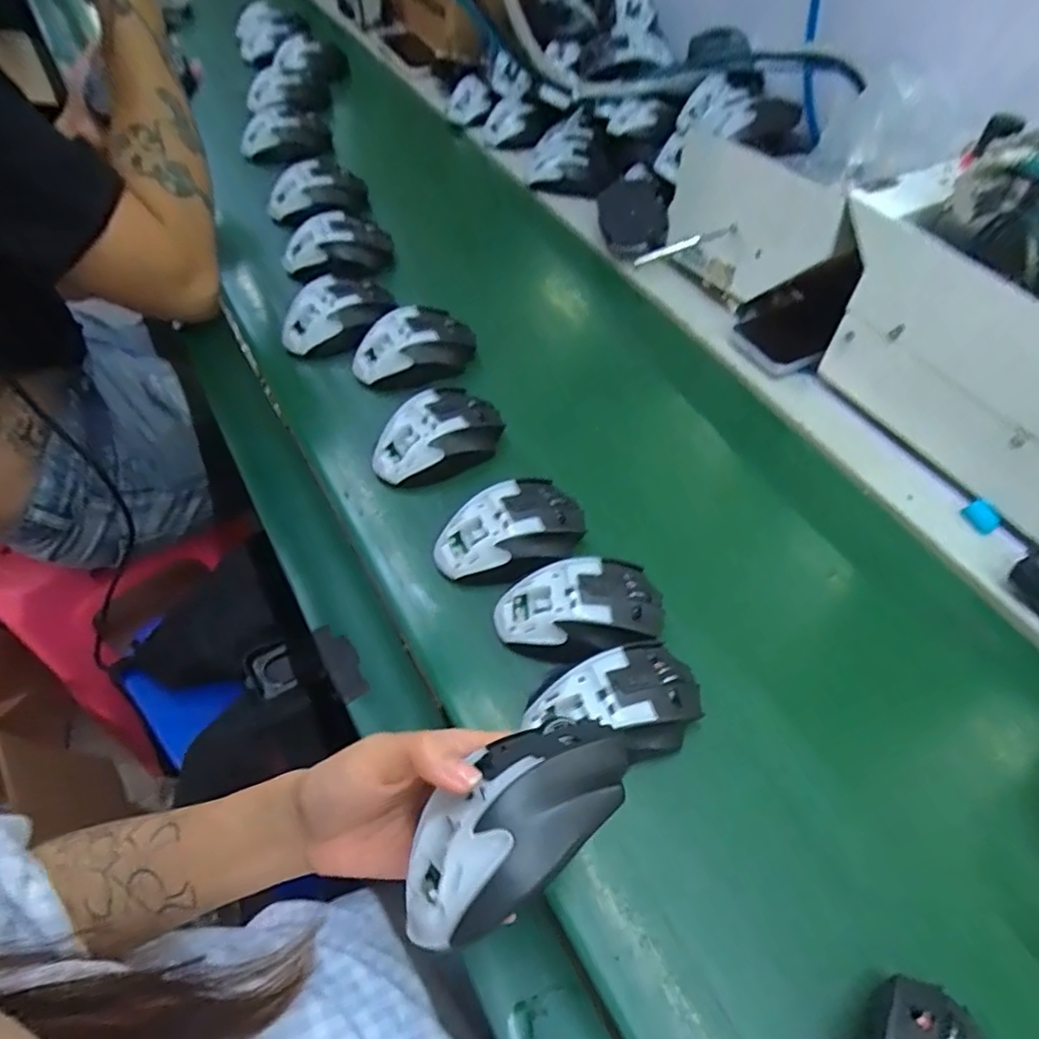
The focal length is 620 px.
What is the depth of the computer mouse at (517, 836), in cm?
25.5
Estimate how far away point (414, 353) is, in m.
0.576
